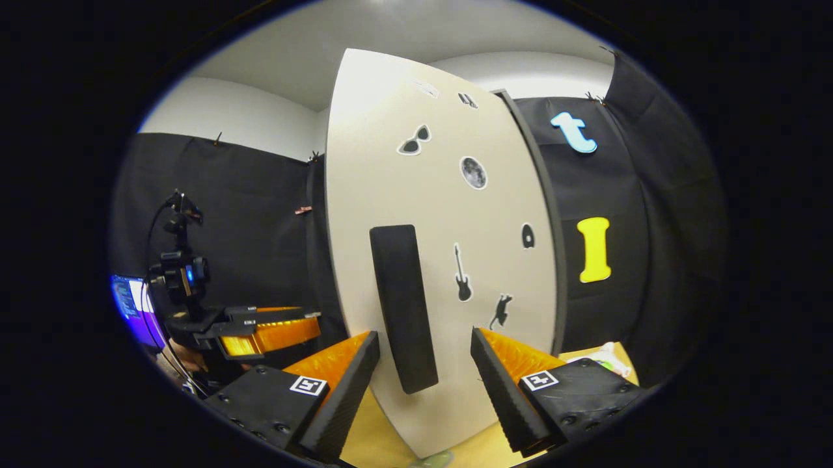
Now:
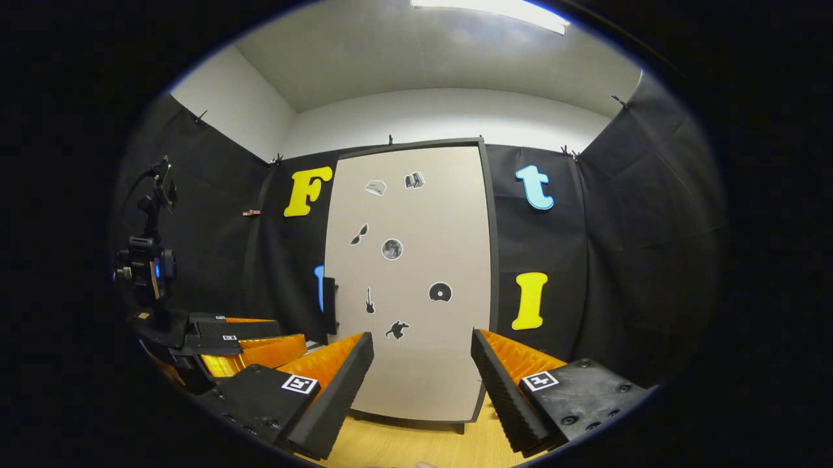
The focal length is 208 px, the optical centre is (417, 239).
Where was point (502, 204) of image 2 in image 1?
[547, 151]
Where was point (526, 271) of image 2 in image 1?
[587, 217]
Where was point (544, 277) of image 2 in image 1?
[605, 221]
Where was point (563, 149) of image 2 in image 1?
[588, 95]
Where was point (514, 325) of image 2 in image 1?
[582, 277]
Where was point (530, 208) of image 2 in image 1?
[575, 153]
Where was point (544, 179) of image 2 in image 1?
[580, 124]
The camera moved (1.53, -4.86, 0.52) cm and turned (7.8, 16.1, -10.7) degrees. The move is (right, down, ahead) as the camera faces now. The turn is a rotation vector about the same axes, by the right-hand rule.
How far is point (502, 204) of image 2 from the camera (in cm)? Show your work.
Match in image 1: (547, 151)
Lens distortion: too large to triangulate
Depth ≈ 95.8 cm
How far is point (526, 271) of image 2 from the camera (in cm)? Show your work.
Match in image 1: (587, 217)
Lens distortion: too large to triangulate
Depth ≈ 89.3 cm
